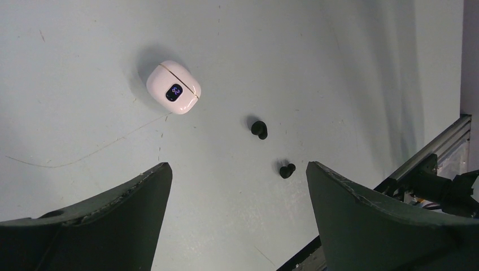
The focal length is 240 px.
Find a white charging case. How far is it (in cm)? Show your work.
Pixel: (173, 87)
Endpoints: (155, 69), (192, 106)
Size in the image = sqrt((192 - 155)^2 + (106 - 69)^2) = 52 px
Physical size ≈ 5.3 cm
Distance = focal length * physical size / size in the image = 240 * 5.3 / 52 = 24.5 cm
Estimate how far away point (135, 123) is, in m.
0.256
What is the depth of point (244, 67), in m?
0.309
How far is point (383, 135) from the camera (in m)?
0.498
